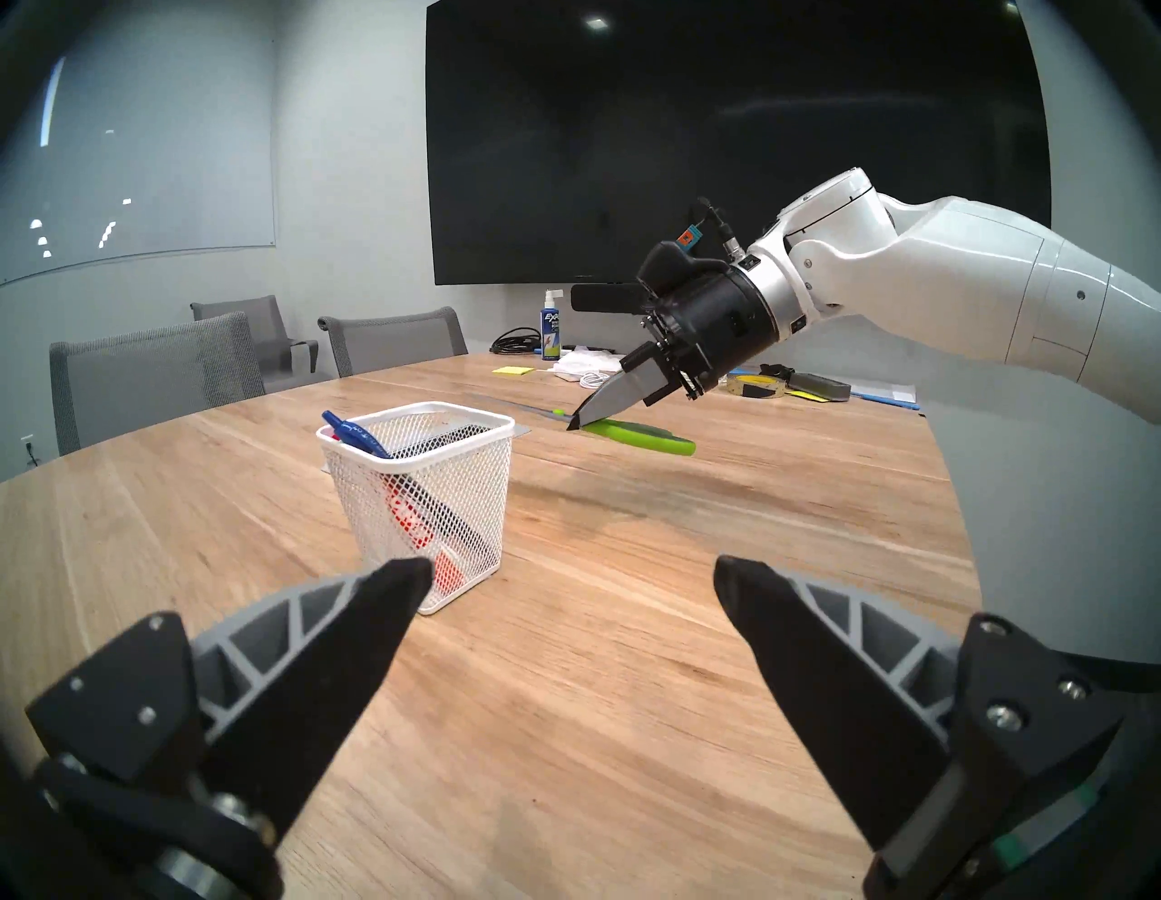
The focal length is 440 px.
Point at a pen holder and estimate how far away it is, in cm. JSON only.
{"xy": [433, 501], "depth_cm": 24.0}
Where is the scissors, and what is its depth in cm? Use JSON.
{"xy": [626, 432], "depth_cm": 35.6}
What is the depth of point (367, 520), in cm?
25.9
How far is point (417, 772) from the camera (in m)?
0.172
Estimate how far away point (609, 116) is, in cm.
102.1
